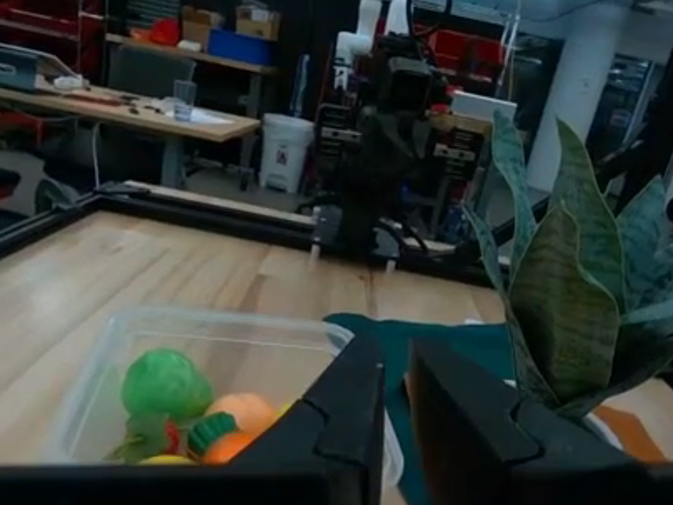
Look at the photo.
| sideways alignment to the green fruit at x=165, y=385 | 12.6 cm left. |
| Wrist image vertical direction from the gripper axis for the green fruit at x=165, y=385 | Down. |
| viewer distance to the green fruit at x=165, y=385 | 33.9 cm. |
